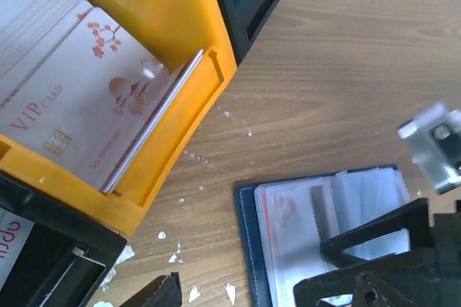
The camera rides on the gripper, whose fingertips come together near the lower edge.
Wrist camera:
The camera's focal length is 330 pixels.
The forward distance from the fingertips along the tool axis to the navy card holder seen at 248,257 is 103 mm.
With the gripper as reference, the navy card holder seen at 248,257 sits to the left.
